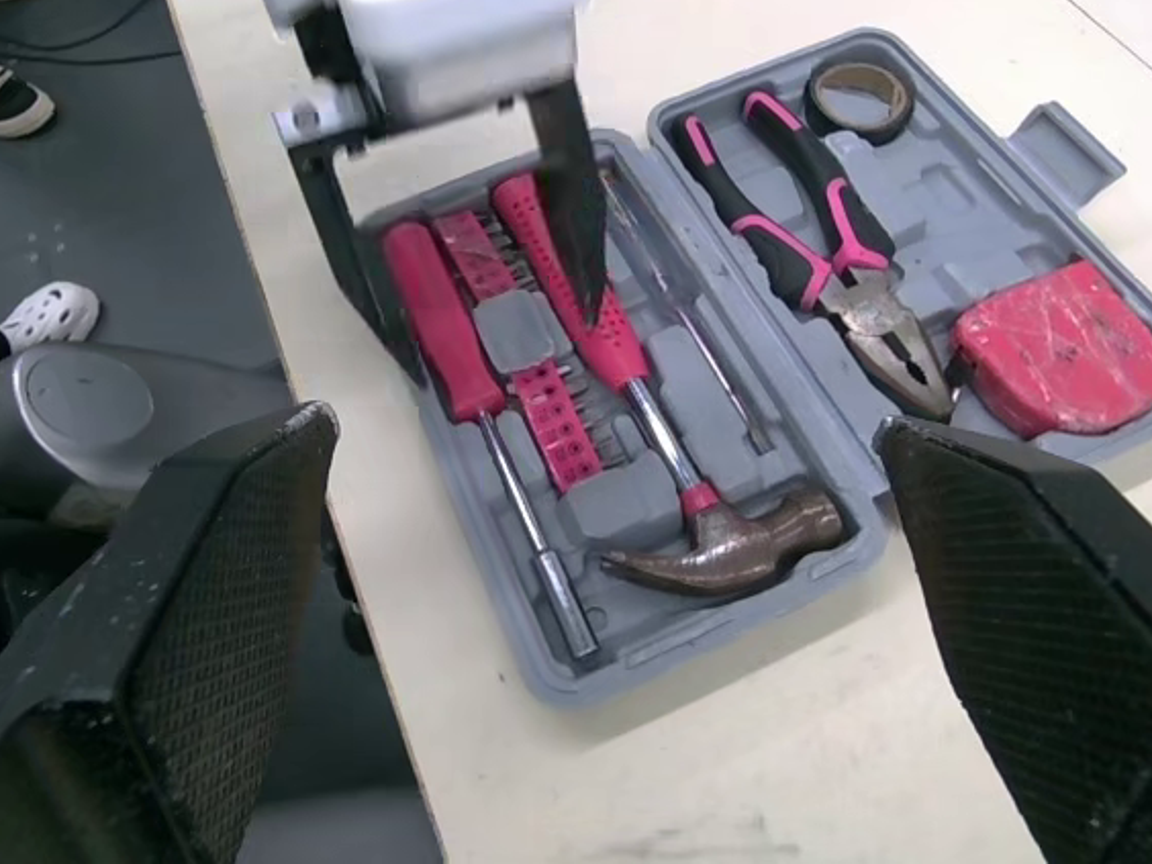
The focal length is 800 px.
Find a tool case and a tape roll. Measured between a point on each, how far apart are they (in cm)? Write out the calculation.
Tool case: pixel (979, 209), depth ≈ 30.1 cm
Tape roll: pixel (887, 86), depth ≈ 33.2 cm
Difference in the image plane ≈ 6.2 cm
Depth difference = 33.2 − 30.1 = 3.1 cm
Total distance = √(difference in the image plane² + depth difference²) = √(6.2² + 3.1²) = 6.9 cm
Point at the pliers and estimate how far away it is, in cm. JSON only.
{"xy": [846, 286], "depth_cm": 29.3}
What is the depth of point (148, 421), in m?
0.381
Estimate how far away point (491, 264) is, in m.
0.306
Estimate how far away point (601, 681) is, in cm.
23.0
